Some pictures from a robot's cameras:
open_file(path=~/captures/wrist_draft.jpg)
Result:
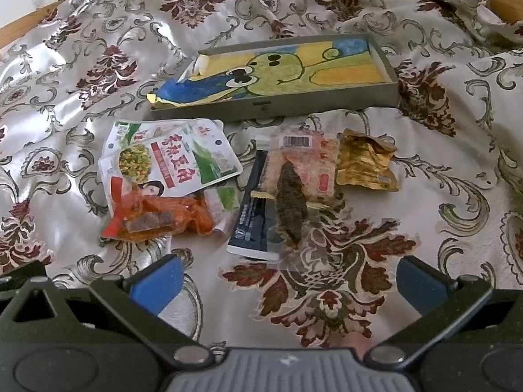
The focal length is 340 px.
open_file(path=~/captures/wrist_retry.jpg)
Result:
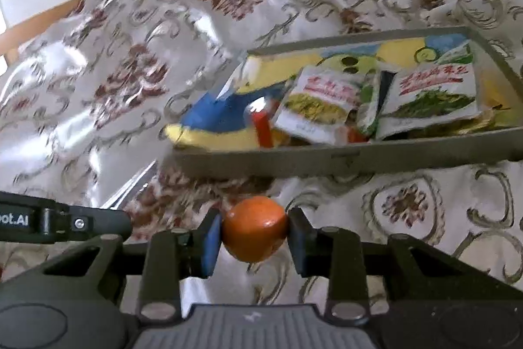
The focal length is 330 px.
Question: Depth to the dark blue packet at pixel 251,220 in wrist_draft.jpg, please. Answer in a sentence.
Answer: The z-distance from the camera to the dark blue packet at pixel 251,220 in wrist_draft.jpg is 31.1 centimeters.

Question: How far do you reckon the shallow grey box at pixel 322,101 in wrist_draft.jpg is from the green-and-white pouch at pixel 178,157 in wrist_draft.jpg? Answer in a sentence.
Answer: Taking depth into account, the shallow grey box at pixel 322,101 in wrist_draft.jpg and the green-and-white pouch at pixel 178,157 in wrist_draft.jpg are 19.9 centimeters apart.

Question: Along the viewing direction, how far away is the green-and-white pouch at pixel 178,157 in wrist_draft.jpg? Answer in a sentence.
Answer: From where the picture was taken, the green-and-white pouch at pixel 178,157 in wrist_draft.jpg is about 37.0 centimeters away.

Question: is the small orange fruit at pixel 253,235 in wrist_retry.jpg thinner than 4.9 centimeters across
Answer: yes

